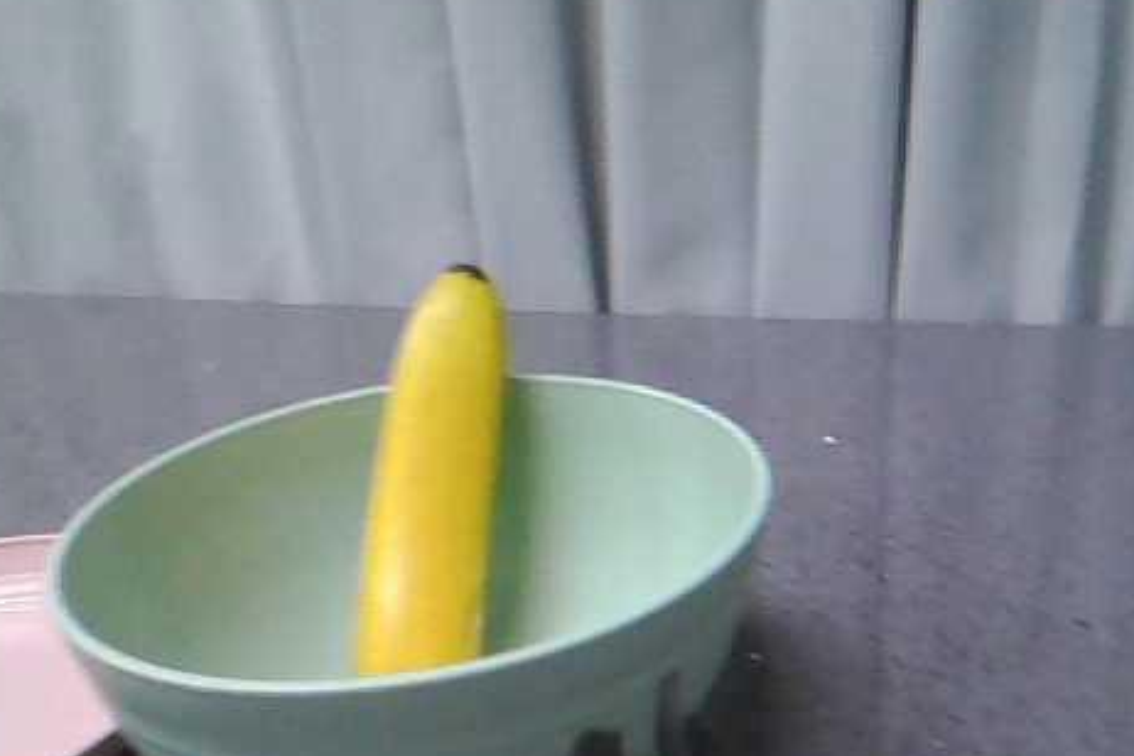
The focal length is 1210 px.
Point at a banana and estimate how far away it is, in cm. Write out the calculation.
Pixel: (430, 479)
Opposite edges: (374, 466), (499, 480)
Size in the image = √((499 − 374)² + (480 − 466)²) = 126 px
Physical size ≈ 4.1 cm
Depth = focal length × physical size ÷ size in the image = 1210 × 4.1 ÷ 126 = 39.4 cm
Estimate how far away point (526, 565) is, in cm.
43.8
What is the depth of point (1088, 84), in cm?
69.3
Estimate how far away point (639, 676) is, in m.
0.286
